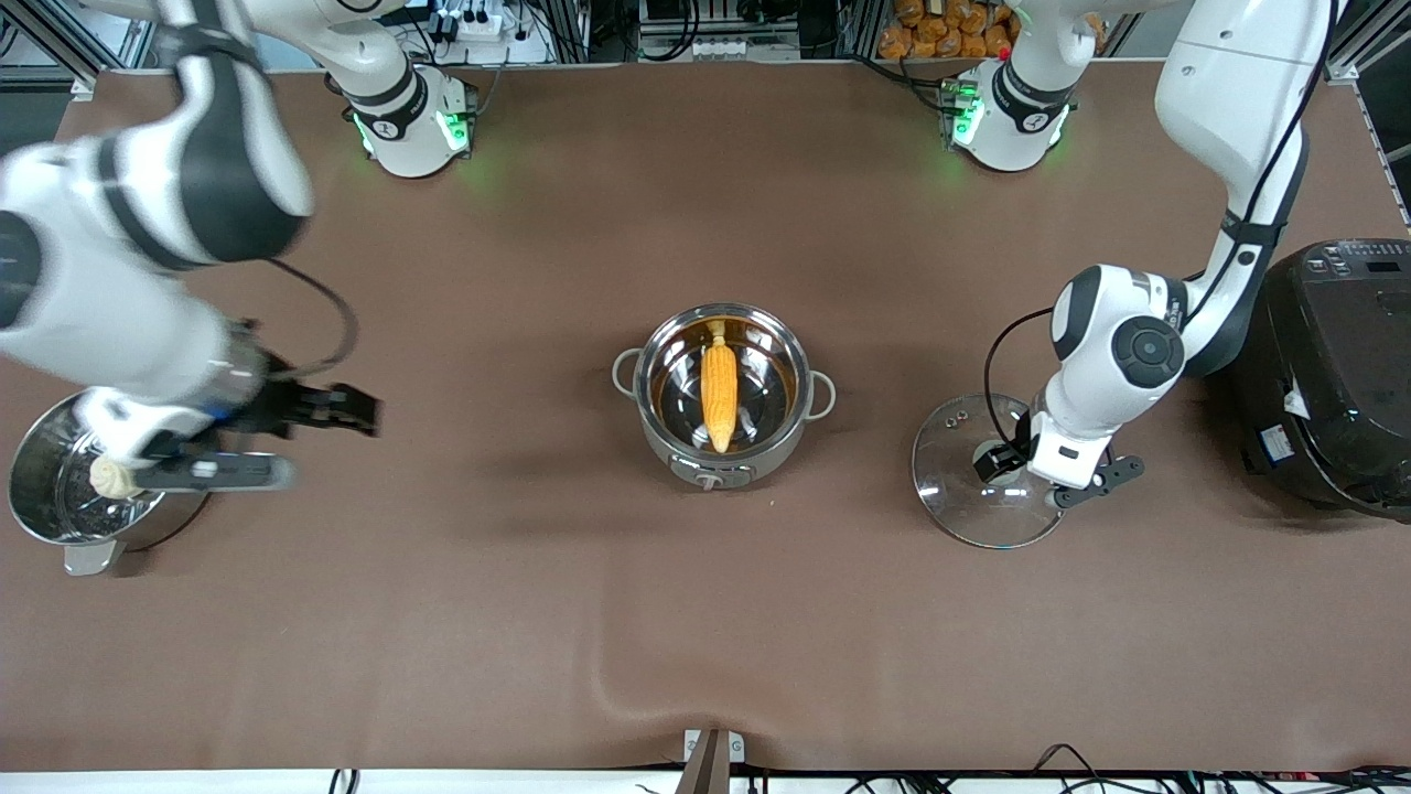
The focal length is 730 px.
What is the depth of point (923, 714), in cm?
96.5
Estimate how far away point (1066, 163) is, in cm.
125.6
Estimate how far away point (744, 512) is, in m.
1.063
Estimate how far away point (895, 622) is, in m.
1.006
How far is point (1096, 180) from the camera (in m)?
1.248
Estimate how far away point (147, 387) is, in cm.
49.2
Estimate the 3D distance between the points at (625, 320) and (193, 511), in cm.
70.0
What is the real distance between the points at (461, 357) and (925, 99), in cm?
93.4
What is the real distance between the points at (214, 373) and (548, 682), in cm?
63.3
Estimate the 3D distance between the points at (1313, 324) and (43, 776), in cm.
177.3
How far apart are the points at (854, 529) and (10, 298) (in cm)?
91.7
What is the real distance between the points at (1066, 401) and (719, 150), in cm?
76.5
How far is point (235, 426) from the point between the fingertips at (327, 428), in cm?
14.7
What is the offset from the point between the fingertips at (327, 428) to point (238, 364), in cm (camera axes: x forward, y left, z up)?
-19.6, -3.5, 5.6
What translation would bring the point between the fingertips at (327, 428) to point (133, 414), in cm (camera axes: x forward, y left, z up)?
-21.5, 2.9, 2.0
